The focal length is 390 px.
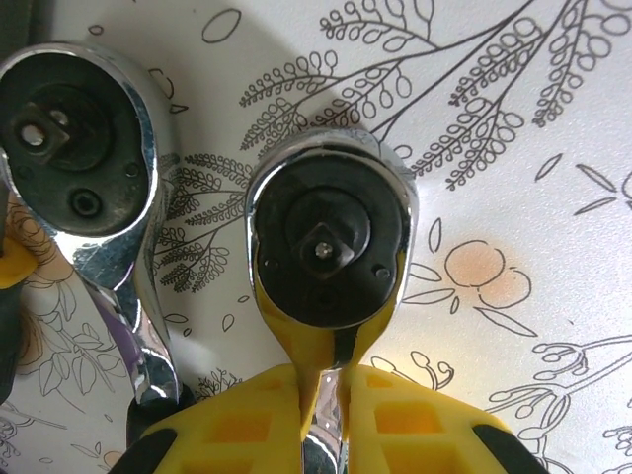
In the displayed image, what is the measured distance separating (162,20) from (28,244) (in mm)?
68

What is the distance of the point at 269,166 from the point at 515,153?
0.040 m

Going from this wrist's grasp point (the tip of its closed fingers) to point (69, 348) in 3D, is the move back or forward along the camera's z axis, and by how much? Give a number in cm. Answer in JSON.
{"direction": "forward", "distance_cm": 1.7}

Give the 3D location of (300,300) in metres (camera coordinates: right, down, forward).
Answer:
(-0.003, 0.011, 0.067)

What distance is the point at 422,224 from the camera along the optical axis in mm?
71

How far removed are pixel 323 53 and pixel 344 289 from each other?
39 millimetres

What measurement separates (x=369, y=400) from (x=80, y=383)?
0.096m

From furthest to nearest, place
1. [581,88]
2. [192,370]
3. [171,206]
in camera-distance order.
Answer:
[192,370] → [171,206] → [581,88]

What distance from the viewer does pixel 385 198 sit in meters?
0.061

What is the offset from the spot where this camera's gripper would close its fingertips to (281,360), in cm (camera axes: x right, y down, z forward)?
(-1.0, -0.5, 0.1)

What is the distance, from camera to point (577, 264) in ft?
0.224

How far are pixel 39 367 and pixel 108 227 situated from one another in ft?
0.276

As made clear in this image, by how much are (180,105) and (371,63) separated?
0.036 meters

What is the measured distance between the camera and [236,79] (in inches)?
2.62

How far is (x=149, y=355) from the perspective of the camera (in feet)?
0.293

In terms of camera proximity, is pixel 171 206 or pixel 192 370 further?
pixel 192 370

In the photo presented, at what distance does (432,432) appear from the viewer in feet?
0.218

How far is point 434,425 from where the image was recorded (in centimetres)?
6.6

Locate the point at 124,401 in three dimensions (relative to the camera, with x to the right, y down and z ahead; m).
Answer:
(-0.059, 0.050, 0.117)

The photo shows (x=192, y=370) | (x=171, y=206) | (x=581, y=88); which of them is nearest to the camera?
(x=581, y=88)

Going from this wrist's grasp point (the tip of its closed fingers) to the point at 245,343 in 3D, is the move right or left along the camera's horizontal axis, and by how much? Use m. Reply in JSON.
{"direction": "left", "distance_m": 0.019}

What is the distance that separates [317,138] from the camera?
0.200 ft

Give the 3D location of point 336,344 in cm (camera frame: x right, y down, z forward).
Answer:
(0.3, 2.0, 7.1)

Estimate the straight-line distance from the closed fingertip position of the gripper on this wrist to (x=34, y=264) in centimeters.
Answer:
7.8

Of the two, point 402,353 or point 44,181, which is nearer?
point 44,181

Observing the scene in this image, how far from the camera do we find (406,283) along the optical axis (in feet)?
0.240

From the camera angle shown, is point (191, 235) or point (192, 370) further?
point (192, 370)
